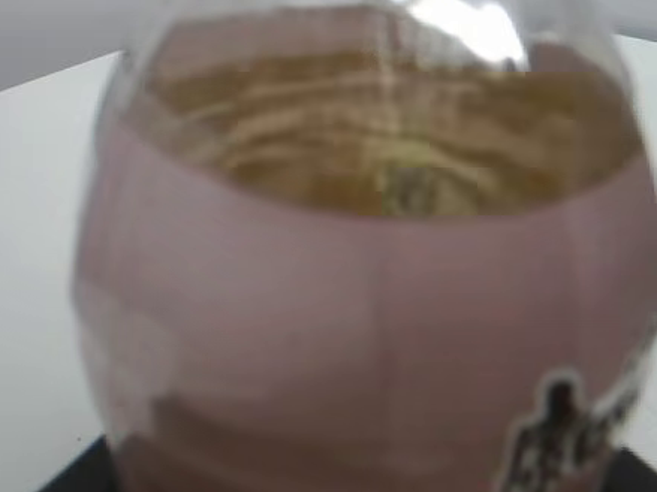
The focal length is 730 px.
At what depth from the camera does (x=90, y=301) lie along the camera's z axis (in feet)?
0.923

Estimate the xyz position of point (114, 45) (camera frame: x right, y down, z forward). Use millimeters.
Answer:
(-165, -155, 565)

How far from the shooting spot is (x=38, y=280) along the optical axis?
11.86 inches

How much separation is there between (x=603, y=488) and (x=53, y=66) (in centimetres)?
52.6

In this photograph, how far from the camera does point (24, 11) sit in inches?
19.60

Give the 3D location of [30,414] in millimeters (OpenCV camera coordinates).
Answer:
(-96, 55, 243)

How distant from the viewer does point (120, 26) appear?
56.3cm

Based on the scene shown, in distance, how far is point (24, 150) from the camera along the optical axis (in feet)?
1.291

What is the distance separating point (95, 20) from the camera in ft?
1.781

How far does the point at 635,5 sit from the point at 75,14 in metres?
0.428

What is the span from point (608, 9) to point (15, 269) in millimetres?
498

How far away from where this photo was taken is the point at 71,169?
14.80 inches

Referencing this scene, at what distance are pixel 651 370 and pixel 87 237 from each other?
0.228 m

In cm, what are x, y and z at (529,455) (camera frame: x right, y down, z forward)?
(2.8, 3.0, 10.6)

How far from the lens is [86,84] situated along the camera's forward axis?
0.466 metres

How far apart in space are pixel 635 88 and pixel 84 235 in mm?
357

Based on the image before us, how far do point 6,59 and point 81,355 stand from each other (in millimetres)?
318

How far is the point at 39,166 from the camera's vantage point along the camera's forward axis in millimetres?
379
